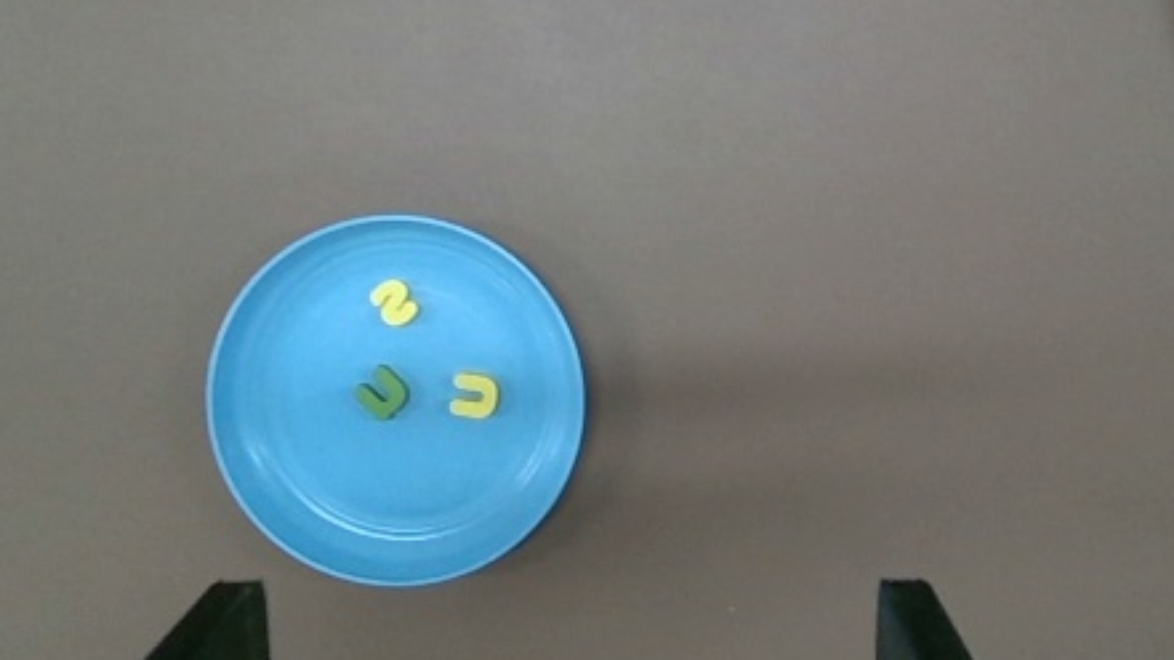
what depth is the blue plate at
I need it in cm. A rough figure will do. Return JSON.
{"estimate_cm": 56}
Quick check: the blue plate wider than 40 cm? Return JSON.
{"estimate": false}
